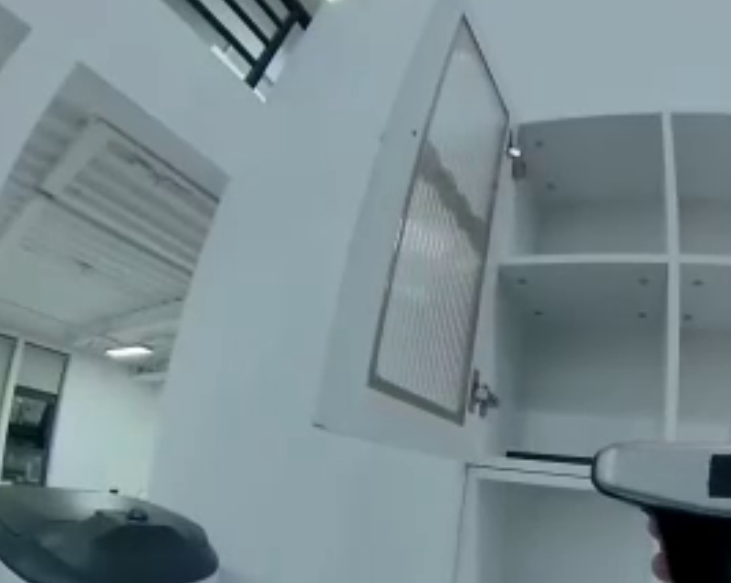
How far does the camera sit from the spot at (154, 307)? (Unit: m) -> ~4.128 m.
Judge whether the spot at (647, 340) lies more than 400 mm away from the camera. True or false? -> True.
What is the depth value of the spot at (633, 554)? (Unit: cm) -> ~49.5 cm.
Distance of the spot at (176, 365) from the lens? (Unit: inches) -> ~63.1 in.
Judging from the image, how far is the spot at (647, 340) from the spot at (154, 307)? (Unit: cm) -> ~430.8 cm.
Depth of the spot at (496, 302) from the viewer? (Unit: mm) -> ~649 mm.
